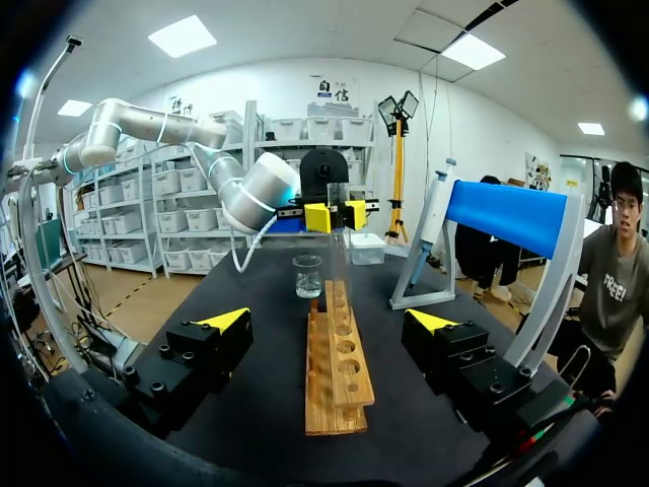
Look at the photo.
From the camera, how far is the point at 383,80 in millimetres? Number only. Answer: 2088
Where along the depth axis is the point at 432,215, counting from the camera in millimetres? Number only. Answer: 313
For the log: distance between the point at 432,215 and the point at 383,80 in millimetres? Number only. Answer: 2675
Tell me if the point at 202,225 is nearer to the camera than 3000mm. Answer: yes
